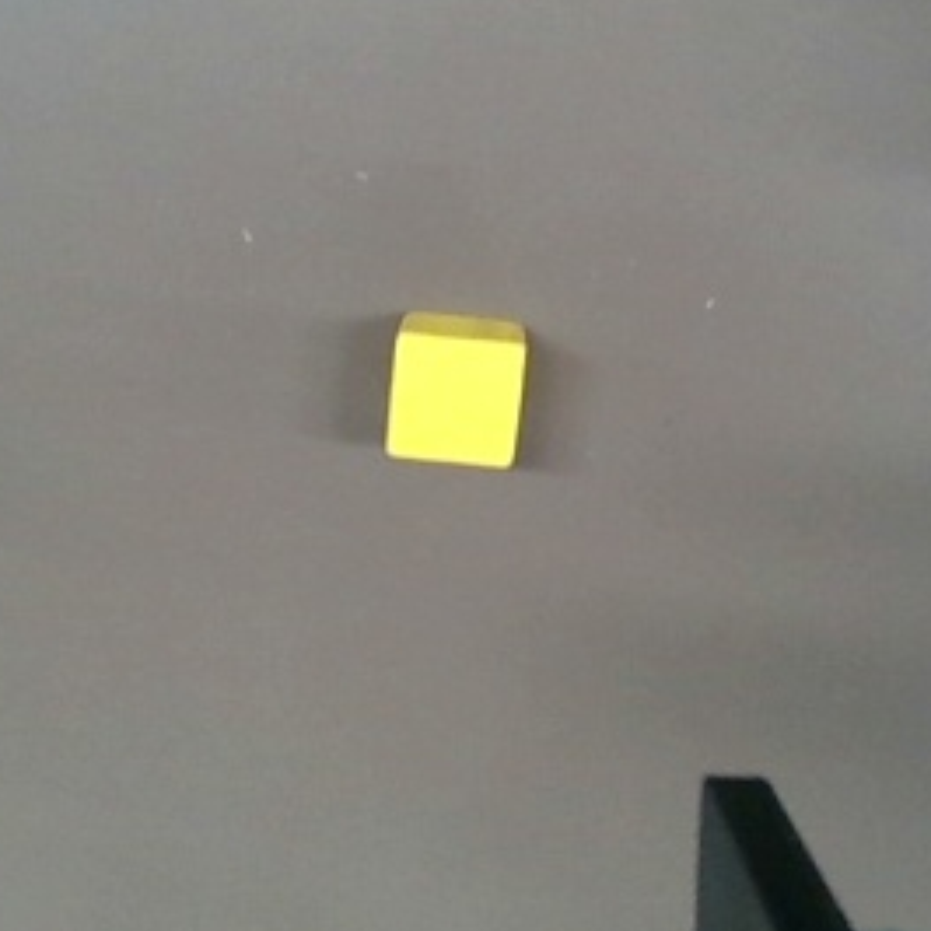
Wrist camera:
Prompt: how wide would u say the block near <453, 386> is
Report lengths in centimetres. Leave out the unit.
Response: 5.4

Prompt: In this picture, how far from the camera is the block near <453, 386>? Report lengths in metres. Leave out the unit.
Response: 0.525

